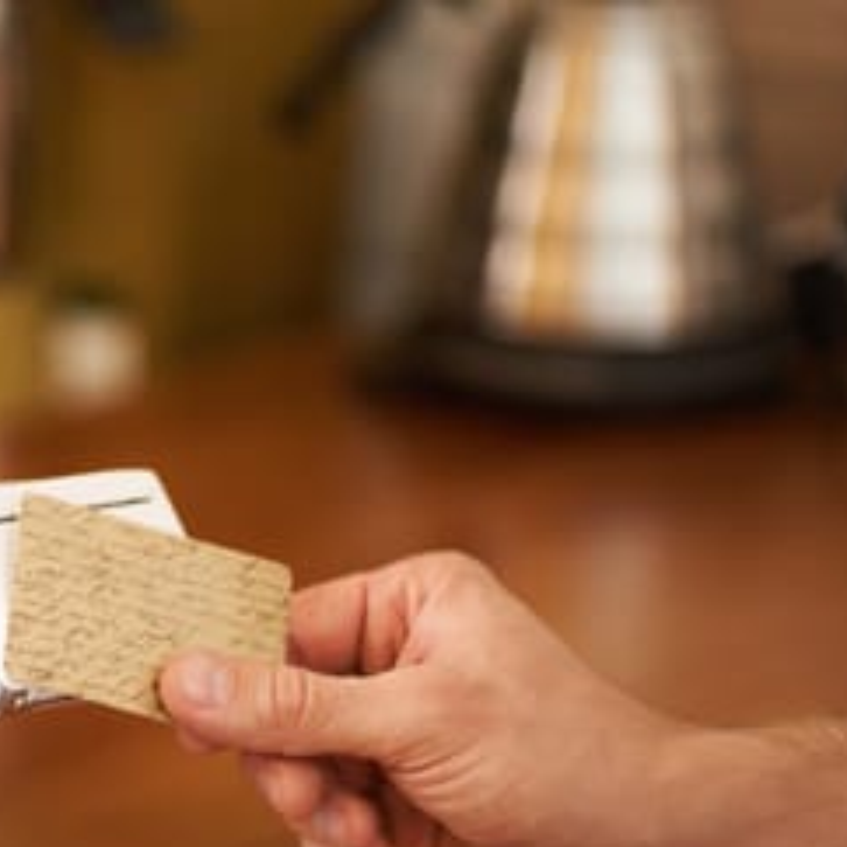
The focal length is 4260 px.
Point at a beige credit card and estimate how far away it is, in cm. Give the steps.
Position in the image: (131, 603)
Edge pixels: (12, 600), (285, 610)
Span in the image = sqrt((285 - 12)^2 + (610 - 600)^2) = 273 px
Physical span ≈ 8.2 cm
Distance = focal length * physical span / span in the image = 4260 * 8.2 / 273 = 128.0 cm
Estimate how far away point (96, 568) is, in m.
1.280
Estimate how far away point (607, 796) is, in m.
1.326
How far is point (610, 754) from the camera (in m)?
1.327
